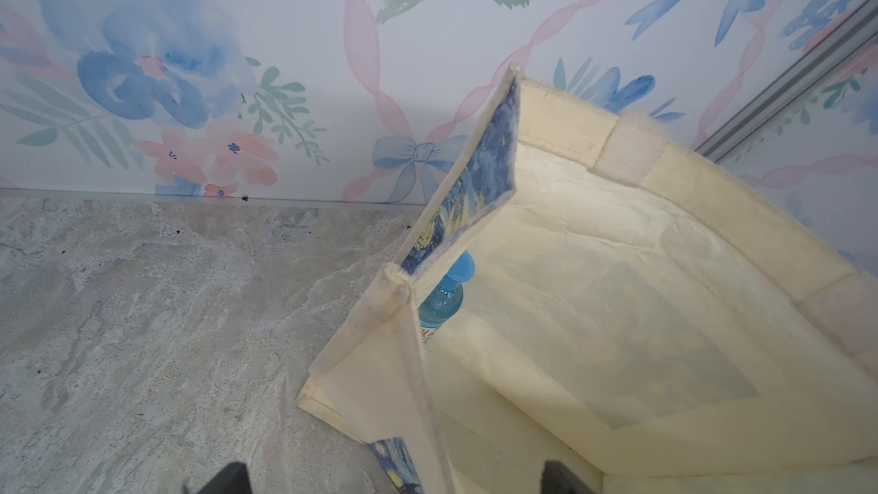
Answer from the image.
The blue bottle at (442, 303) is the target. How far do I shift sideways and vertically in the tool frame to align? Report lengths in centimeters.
Right by 3.8 cm, then down by 5.6 cm
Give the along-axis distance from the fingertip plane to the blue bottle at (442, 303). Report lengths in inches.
7.2 in
